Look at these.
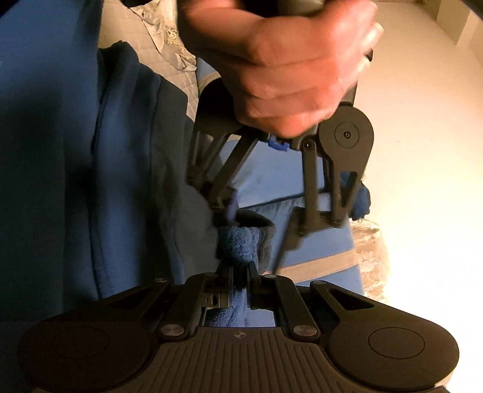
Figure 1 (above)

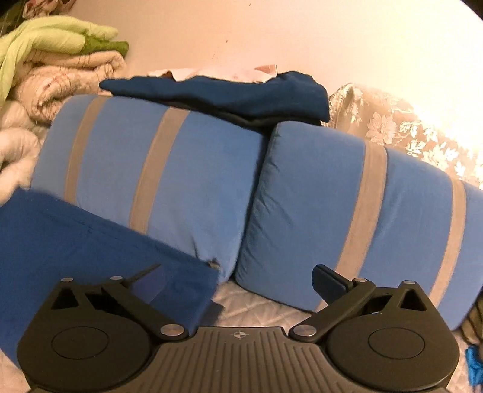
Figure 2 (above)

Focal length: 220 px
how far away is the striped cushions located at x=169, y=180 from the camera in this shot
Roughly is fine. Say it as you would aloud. Thirty-seven centimetres.
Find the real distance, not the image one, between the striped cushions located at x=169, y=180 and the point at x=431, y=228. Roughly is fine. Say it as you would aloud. Forty-six centimetres.
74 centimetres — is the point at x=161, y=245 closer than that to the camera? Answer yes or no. Yes.
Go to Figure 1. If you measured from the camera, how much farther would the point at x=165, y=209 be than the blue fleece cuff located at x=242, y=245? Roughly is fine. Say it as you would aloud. Eighteen centimetres.
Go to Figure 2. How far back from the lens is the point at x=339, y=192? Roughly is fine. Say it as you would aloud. Thirty-two centimetres.
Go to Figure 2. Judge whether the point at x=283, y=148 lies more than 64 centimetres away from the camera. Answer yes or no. No.
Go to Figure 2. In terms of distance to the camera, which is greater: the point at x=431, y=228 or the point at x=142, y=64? The point at x=142, y=64.
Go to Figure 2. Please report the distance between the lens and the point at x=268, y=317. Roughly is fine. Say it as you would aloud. Thirty-five centimetres.
